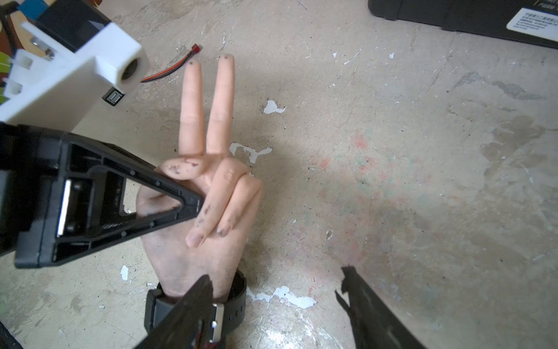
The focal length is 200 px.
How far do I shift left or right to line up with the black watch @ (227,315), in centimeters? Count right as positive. -4.2
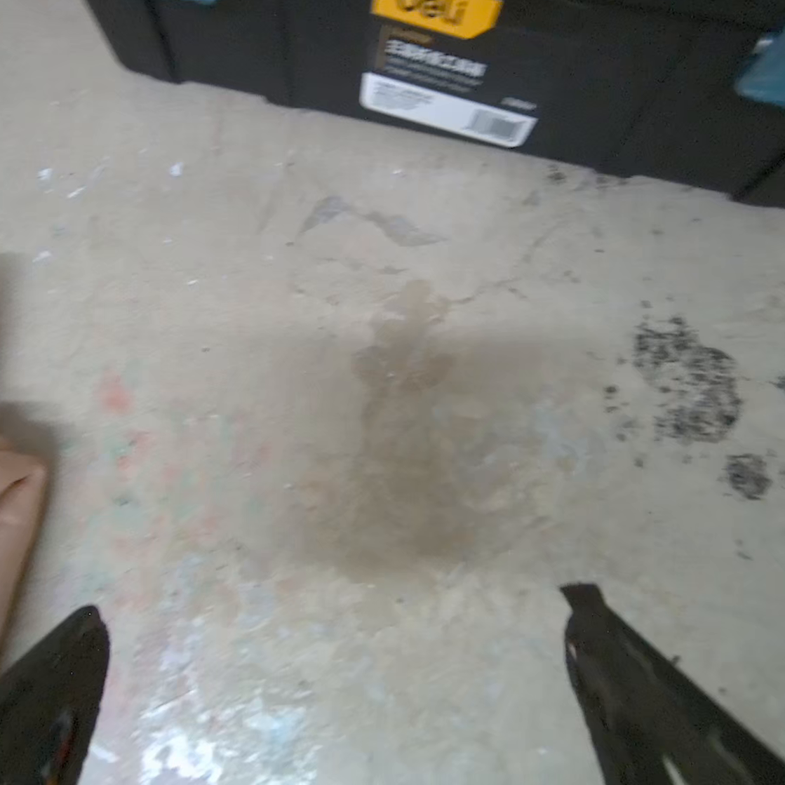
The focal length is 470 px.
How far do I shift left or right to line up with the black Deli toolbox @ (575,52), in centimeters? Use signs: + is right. 9.8
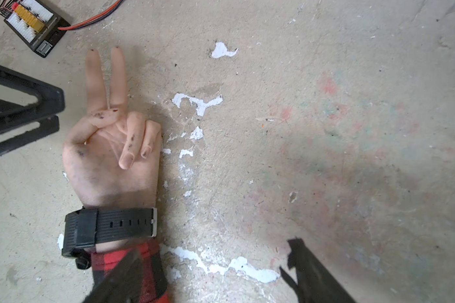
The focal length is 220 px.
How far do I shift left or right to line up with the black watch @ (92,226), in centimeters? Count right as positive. -10.0
